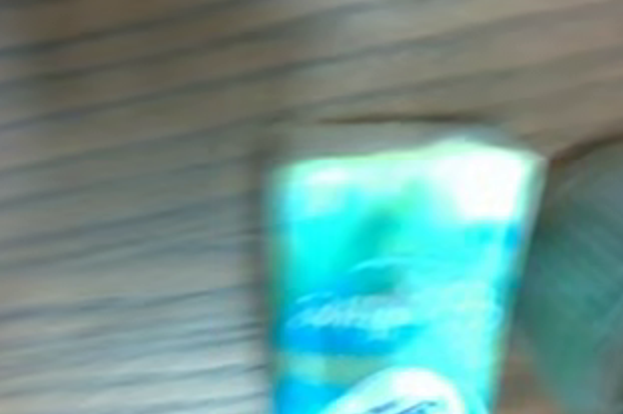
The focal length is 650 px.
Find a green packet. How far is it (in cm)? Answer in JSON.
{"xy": [401, 205], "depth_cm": 12.5}
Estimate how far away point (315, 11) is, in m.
0.129
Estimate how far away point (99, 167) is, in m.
0.135
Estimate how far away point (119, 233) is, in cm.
14.2
